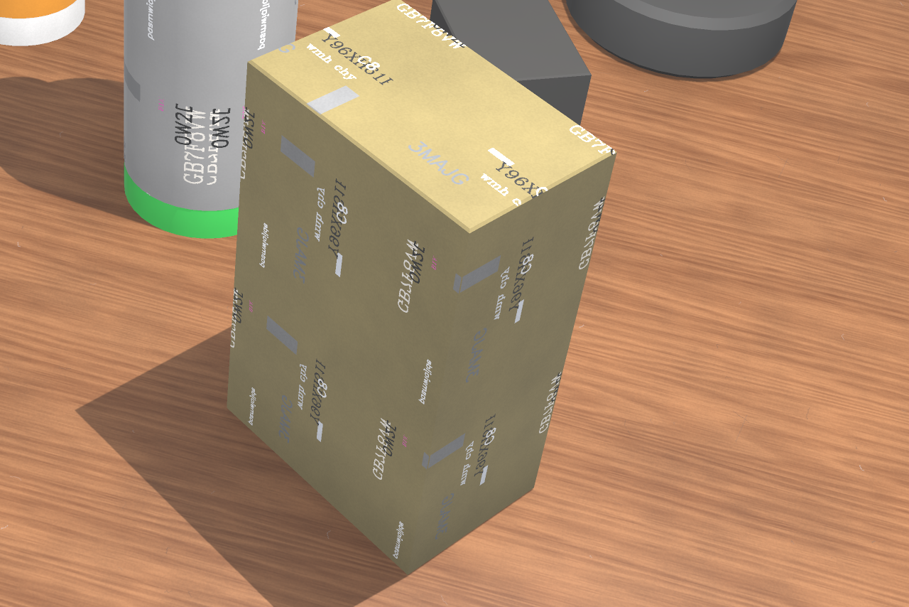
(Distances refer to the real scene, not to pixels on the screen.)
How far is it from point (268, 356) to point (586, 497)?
12.9 cm

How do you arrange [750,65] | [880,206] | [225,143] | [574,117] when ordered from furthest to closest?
[750,65], [880,206], [574,117], [225,143]

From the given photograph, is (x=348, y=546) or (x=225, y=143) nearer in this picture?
(x=348, y=546)

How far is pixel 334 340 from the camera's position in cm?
56.8

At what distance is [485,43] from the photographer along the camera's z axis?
28.20 inches

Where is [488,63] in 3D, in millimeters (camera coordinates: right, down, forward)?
(11, -76, 551)

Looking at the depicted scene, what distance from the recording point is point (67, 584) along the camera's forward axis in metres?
0.577

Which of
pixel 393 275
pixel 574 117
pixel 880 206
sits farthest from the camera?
pixel 880 206

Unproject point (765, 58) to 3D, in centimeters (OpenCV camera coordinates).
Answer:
(15.2, -11.9, 84.6)

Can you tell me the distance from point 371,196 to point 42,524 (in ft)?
0.576

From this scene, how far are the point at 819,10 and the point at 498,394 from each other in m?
0.416

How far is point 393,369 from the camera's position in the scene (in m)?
0.550

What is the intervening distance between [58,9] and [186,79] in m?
0.158

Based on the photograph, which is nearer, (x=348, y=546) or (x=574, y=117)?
(x=348, y=546)

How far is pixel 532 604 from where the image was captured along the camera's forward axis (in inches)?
23.49

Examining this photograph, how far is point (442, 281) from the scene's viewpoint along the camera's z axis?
20.09 inches

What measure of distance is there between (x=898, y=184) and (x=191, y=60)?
1.112 ft

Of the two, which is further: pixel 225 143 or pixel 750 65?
pixel 750 65

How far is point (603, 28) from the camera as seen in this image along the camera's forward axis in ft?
2.741

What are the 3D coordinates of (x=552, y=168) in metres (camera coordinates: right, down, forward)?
(0.029, -0.040, 0.516)

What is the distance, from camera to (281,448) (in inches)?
24.62

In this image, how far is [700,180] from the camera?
0.781 m

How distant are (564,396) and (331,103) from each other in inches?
7.56
